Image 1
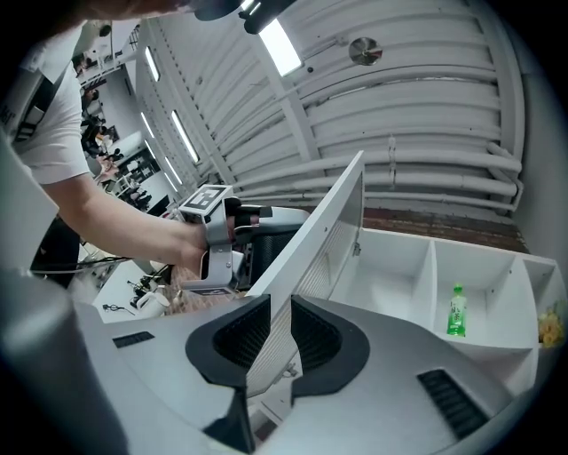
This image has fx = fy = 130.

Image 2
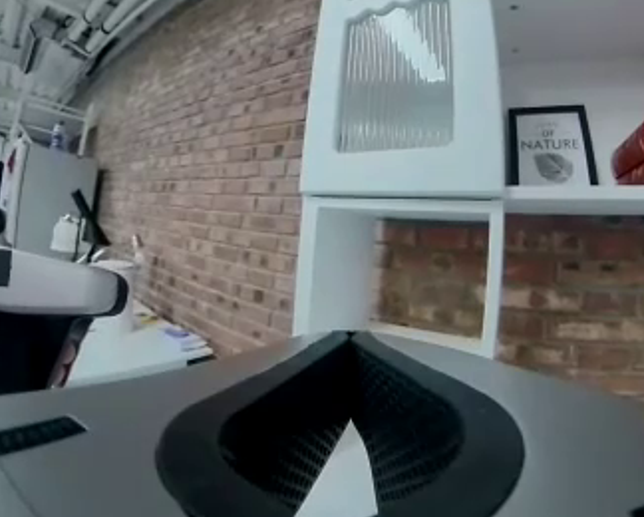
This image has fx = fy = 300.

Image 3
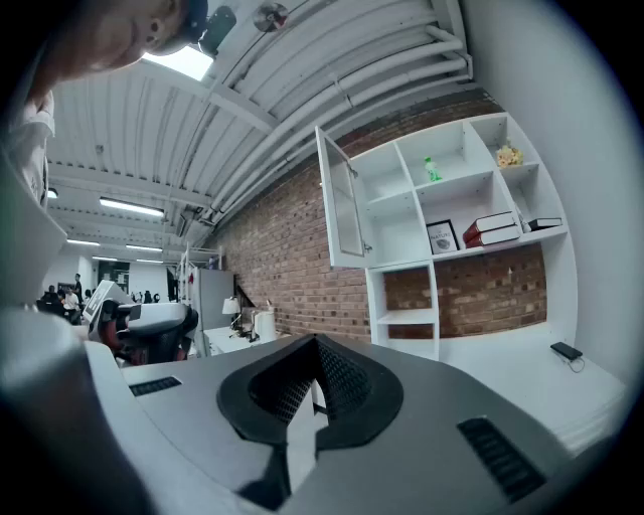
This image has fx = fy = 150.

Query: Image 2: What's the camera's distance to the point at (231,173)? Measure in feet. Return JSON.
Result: {"answer_ft": 3}
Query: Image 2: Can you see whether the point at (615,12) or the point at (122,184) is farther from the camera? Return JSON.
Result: {"answer": "point at (122,184)"}
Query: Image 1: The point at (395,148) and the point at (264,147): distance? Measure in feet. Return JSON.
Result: {"answer_ft": 5}
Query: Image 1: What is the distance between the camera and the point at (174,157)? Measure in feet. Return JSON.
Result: {"answer_ft": 13}
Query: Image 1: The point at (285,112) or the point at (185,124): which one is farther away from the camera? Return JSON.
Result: {"answer": "point at (185,124)"}
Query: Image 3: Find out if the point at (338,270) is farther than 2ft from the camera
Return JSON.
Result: {"answer": true}
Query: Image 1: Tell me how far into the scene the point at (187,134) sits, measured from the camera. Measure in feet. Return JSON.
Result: {"answer_ft": 7}
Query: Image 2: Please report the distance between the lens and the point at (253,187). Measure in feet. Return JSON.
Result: {"answer_ft": 3}
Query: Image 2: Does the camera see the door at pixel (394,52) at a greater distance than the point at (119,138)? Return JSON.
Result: {"answer": false}
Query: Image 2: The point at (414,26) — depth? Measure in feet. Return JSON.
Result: {"answer_ft": 1}
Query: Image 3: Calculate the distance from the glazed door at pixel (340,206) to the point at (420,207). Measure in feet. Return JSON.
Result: {"answer_ft": 1}
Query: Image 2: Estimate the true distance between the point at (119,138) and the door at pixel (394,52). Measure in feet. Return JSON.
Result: {"answer_ft": 7}
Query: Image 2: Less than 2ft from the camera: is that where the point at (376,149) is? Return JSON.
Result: {"answer": true}
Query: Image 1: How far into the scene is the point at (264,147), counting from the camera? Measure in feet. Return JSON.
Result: {"answer_ft": 6}
